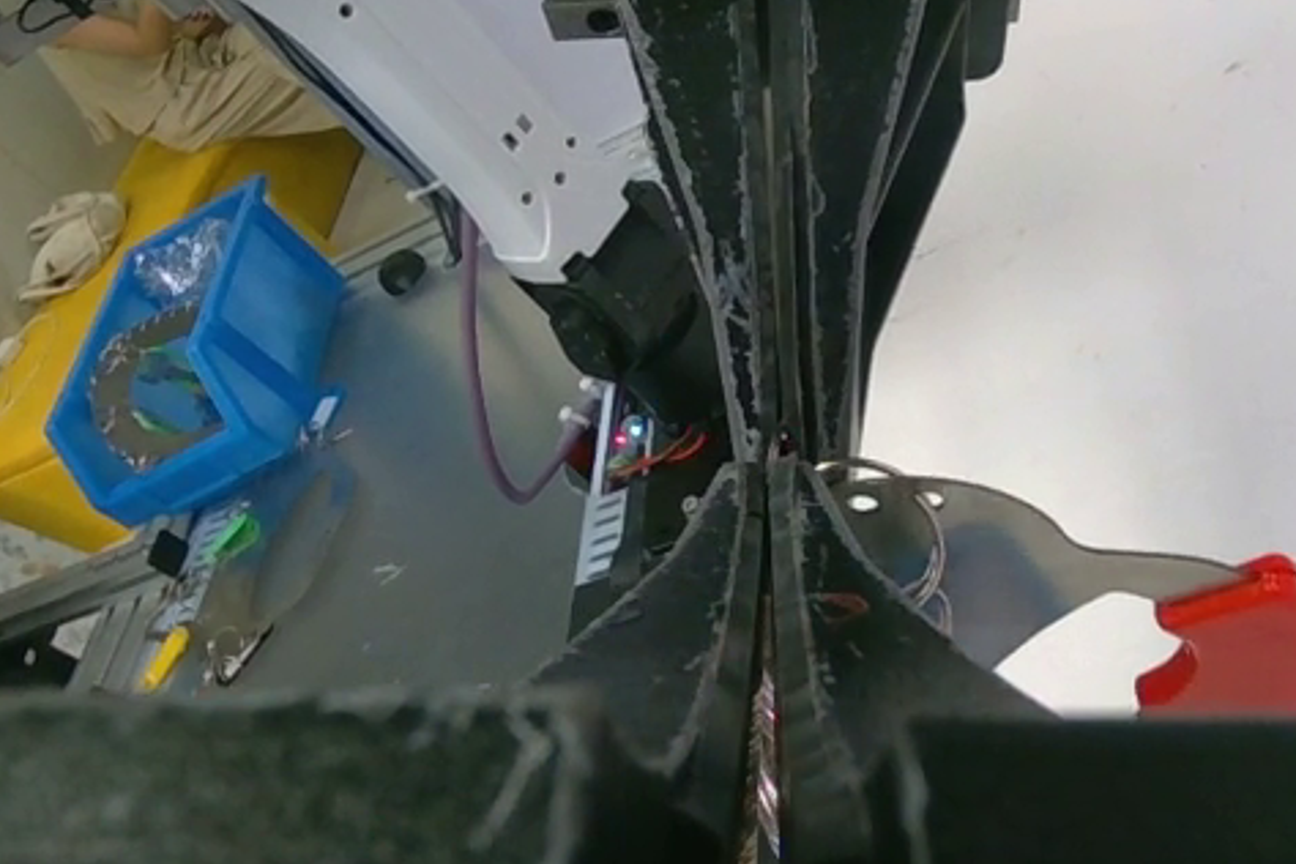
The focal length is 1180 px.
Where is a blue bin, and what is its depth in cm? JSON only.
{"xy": [274, 291], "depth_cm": 90.9}
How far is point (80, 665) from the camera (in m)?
0.846
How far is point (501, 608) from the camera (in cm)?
65.5
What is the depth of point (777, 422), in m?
0.157
